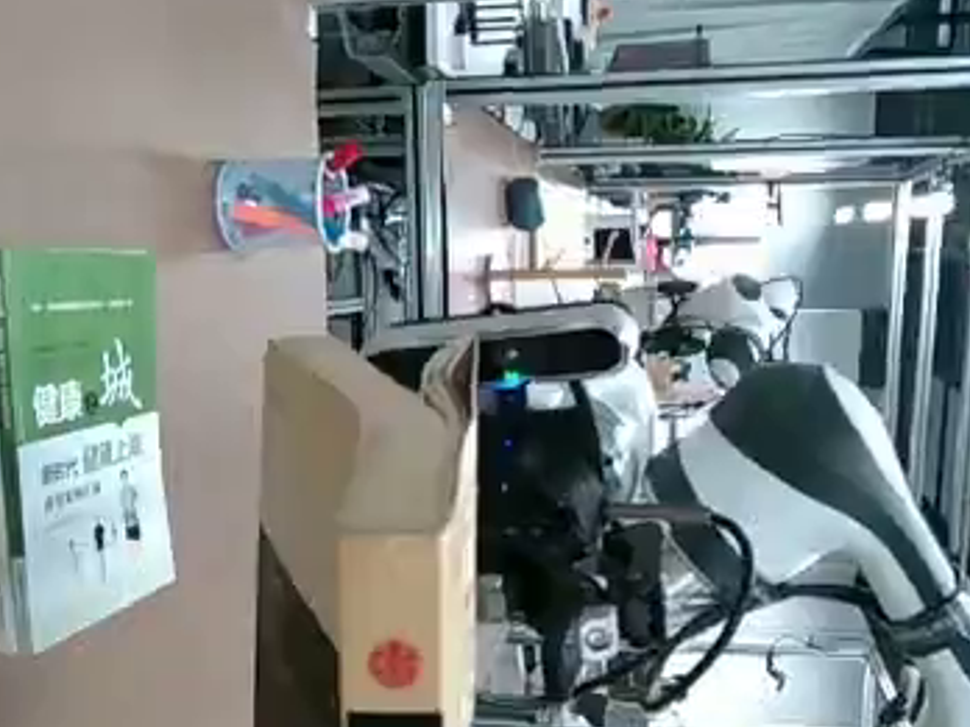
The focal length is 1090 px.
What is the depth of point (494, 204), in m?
2.291
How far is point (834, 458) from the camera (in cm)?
53.0
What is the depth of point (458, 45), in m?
1.940
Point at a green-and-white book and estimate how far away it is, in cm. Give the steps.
Location: (73, 313)
Edges: (68, 252), (92, 621)
Apparent span = √((92 − 68)² + (621 − 252)²) = 370 px
Real span ≈ 23.5 cm
Depth = focal length × real span / apparent span = 1090 × 23.5 / 370 = 69.2 cm
